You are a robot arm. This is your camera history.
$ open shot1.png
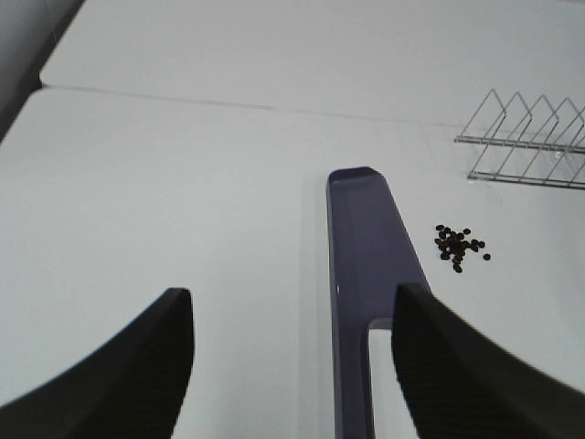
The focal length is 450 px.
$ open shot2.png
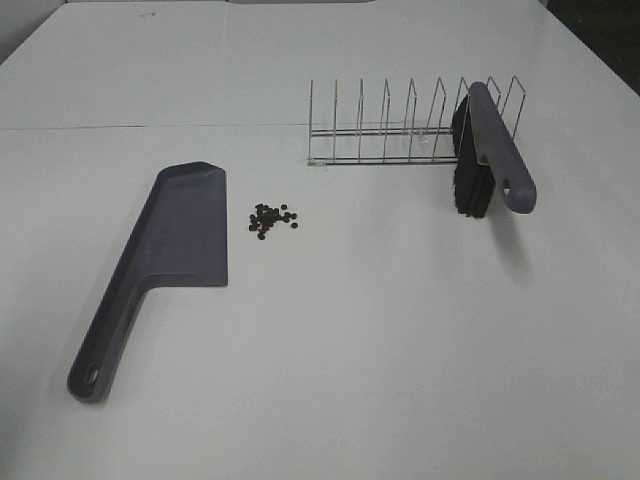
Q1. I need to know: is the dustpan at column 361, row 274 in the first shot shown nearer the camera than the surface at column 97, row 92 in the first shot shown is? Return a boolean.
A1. True

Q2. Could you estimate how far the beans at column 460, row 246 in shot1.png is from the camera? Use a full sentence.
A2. The depth of the beans at column 460, row 246 in shot1.png is 0.525 m.

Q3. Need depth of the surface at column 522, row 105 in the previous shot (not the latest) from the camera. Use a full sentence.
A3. The z-distance from the camera to the surface at column 522, row 105 in the previous shot (not the latest) is 0.737 m.

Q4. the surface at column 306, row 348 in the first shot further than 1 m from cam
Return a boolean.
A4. False

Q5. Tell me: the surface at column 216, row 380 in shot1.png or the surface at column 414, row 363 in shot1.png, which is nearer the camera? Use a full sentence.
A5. In the comparison between the surface at column 216, row 380 in shot1.png and the surface at column 414, row 363 in shot1.png, the closer to the camera is the surface at column 414, row 363 in shot1.png.

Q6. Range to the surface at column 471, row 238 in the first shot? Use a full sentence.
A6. The distance between the lens and the surface at column 471, row 238 in the first shot is 0.539 m.

